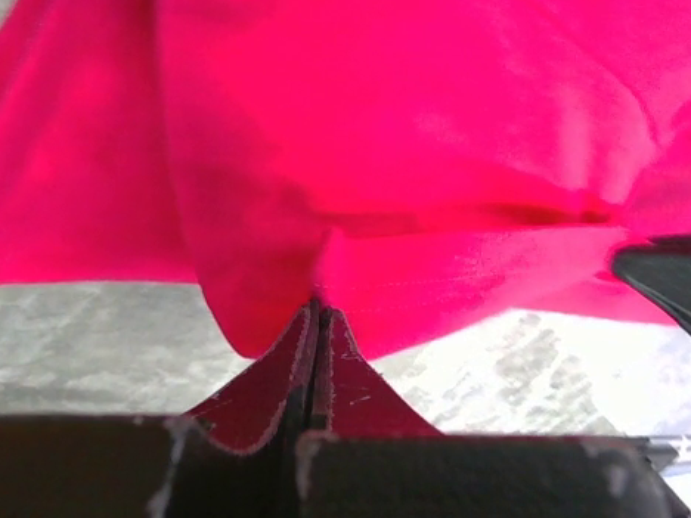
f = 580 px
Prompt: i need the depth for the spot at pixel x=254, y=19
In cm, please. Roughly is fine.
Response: ~15 centimeters

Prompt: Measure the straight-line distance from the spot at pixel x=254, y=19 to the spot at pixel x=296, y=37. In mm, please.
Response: ~13 millimeters

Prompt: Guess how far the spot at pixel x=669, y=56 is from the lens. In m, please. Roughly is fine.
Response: ~0.21 meters

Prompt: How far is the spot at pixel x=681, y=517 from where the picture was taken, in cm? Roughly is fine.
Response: ~53 centimeters

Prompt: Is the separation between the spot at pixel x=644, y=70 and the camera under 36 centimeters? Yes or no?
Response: yes

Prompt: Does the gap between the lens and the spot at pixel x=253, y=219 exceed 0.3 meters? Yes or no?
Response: no

